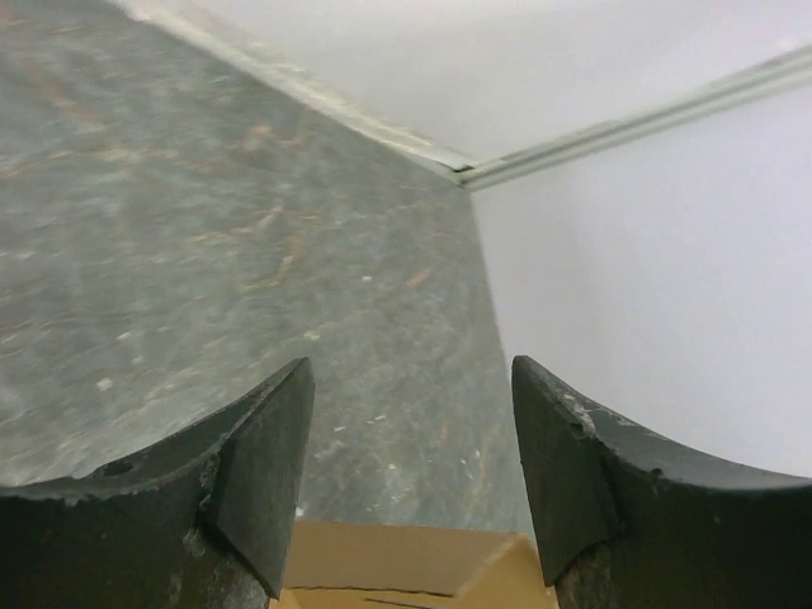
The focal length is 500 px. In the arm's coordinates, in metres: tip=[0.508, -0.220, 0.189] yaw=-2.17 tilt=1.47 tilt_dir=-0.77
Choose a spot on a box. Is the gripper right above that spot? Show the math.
Box: at (343, 565)
Where the gripper would land: (81, 437)
Error right in the image ~ 0.055 m
Error up in the image ~ -0.053 m
Image right, in the arm's axes = (cos(yaw), sin(yaw)) = (cos(-2.17), sin(-2.17)) = (-0.564, -0.826)
Image up, in the arm's axes = (-sin(yaw), cos(yaw)) = (0.826, -0.564)
Move = error right * image right + error up * image up = 0.055 * (-0.564, -0.826) + (-0.053) * (0.826, -0.564) = (-0.075, -0.016) m
New position = tip + move = (0.508, -0.220) + (-0.075, -0.016) = (0.433, -0.236) m
Distance to move = sqrt((-0.075)**2 + (-0.016)**2) = 0.077 m
Lined up (within 0.02 m)? 0.077 >= 0.02, so no
